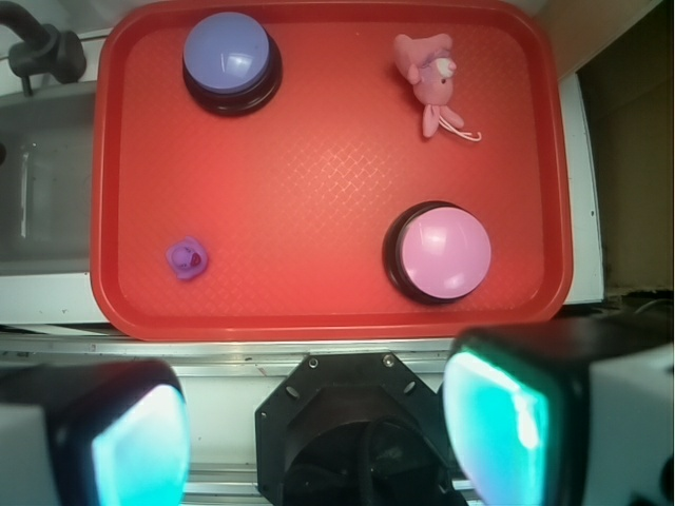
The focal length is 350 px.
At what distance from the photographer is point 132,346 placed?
0.287 m

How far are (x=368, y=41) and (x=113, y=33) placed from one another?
0.231m

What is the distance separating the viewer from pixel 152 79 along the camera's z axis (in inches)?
11.74

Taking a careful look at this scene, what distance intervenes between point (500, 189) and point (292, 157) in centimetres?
18.4

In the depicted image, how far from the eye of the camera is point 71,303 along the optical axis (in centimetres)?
29.1

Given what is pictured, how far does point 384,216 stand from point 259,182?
0.110 metres

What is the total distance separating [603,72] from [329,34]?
259mm

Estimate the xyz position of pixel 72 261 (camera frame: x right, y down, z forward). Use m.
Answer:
(-0.217, 0.004, 0.293)

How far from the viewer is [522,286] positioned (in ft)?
0.974

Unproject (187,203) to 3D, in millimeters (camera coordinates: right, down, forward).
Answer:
(-112, -46, 292)

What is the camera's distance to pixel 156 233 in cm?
28.9

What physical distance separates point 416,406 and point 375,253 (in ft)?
0.404

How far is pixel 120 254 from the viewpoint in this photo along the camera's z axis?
0.288 metres

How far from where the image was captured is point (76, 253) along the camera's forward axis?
0.294 metres

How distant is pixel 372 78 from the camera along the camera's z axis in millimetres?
305

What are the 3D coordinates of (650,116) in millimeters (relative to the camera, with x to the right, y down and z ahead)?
(274, -117, 255)

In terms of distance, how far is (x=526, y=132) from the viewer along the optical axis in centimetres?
30.3

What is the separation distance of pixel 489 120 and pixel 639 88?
0.424 feet
